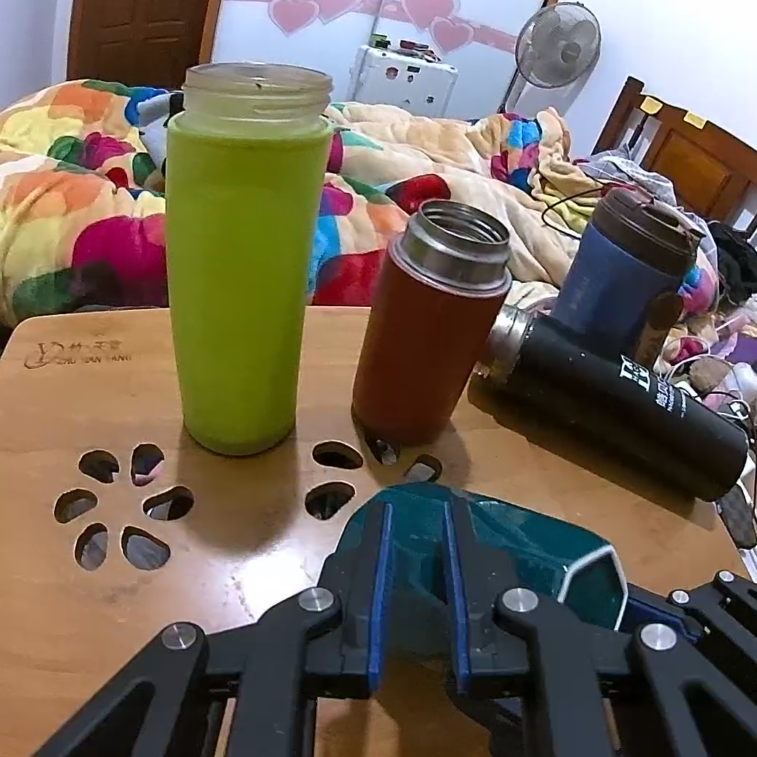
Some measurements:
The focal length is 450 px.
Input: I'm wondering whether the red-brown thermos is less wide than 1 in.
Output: nope
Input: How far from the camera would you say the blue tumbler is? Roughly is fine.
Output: 10 in
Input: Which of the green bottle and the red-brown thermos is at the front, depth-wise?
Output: the green bottle
